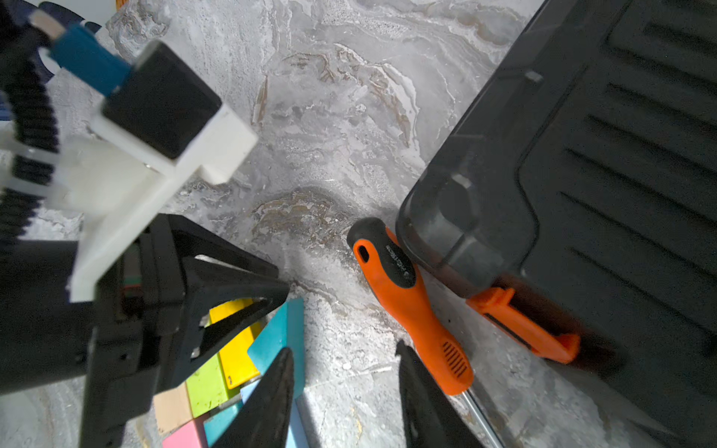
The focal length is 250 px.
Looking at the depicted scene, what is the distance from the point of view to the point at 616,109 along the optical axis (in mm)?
104

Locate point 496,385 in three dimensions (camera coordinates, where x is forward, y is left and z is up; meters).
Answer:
(0.154, -0.092, -0.095)

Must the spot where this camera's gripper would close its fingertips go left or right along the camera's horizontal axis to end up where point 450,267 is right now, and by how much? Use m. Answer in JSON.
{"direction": "right", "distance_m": 0.047}

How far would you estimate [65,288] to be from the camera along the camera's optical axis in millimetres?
104

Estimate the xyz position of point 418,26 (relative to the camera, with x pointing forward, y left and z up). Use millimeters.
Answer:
(230, -65, 165)

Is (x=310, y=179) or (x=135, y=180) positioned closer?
(x=135, y=180)

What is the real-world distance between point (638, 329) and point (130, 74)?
0.646ft

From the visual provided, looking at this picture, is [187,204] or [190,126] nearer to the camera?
[190,126]

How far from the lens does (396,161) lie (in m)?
0.202

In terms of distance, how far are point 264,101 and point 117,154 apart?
167 mm

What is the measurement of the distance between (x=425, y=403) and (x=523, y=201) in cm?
8.1

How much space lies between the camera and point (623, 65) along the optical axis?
0.354ft

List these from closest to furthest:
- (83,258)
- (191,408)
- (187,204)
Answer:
1. (83,258)
2. (191,408)
3. (187,204)

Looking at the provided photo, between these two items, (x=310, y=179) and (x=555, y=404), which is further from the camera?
(x=310, y=179)

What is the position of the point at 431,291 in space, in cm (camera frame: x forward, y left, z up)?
(17.4, -5.9, -4.7)

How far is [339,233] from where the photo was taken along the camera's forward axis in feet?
0.648

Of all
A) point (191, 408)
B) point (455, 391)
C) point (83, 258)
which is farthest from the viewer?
point (191, 408)

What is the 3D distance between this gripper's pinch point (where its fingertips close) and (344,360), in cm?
9.0

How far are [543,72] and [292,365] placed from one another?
15.8cm

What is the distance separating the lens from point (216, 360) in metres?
0.180

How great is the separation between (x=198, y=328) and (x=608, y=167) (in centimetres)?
19.5

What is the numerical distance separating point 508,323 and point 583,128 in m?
0.084

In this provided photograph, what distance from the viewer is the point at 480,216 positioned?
10.5 cm

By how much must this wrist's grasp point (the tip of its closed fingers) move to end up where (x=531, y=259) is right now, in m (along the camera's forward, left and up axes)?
(0.002, -0.071, 0.036)

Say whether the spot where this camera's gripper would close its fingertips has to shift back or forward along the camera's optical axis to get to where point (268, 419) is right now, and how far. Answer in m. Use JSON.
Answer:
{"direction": "back", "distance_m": 0.032}

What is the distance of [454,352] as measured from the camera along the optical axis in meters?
0.144

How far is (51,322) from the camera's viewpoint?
0.099 meters
